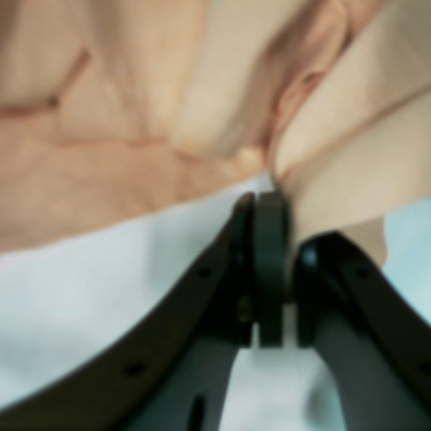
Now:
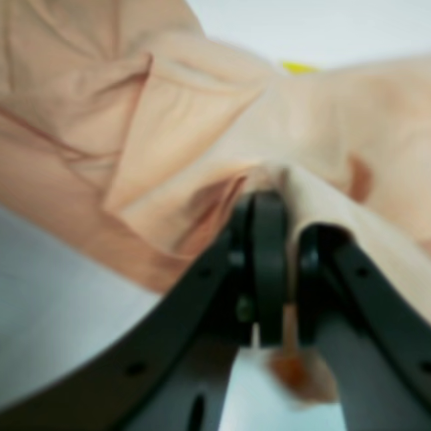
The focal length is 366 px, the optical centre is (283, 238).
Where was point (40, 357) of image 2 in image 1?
out of view
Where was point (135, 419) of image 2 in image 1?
on the gripper
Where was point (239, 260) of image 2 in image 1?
on the gripper
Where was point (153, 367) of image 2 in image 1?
on the gripper
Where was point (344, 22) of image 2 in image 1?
out of view
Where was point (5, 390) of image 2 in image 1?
out of view
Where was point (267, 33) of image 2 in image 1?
out of view
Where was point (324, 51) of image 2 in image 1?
out of view
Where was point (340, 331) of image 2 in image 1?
on the gripper
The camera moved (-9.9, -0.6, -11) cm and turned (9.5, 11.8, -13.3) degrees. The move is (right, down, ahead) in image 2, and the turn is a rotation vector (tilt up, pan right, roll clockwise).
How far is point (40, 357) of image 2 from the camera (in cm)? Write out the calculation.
Match in image 1: out of view, so can't triangulate
Depth by eye: about 22.0 cm
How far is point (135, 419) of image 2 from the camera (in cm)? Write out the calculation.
Match in image 1: it moves with the camera, so can't triangulate
Depth by eye: about 4.8 cm
